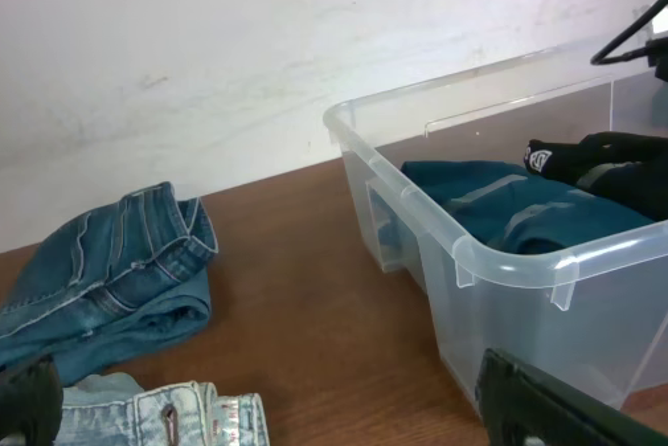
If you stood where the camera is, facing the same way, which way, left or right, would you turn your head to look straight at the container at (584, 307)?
Right
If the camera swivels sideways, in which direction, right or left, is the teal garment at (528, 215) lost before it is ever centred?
Left
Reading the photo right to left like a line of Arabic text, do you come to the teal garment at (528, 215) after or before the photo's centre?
Before
